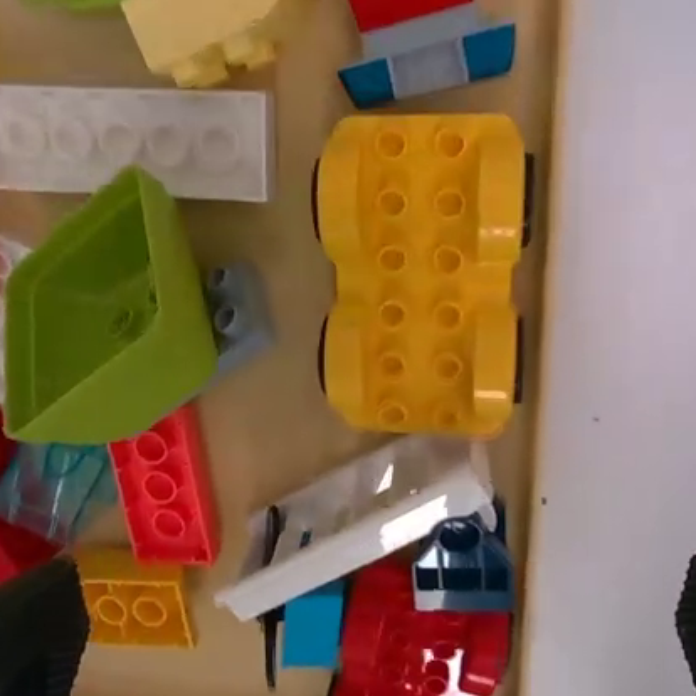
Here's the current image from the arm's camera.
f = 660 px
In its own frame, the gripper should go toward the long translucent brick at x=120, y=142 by 81 mm left and 42 mm up.
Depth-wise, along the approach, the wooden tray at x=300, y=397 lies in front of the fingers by 133 mm.
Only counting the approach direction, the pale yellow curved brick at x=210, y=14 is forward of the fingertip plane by 120 mm.
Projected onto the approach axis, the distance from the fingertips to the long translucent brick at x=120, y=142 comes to 139 mm.
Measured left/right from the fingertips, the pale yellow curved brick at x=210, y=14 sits 44 mm left.
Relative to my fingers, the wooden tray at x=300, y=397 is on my left.
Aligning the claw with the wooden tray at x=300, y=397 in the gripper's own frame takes 29 mm left and 45 mm down.
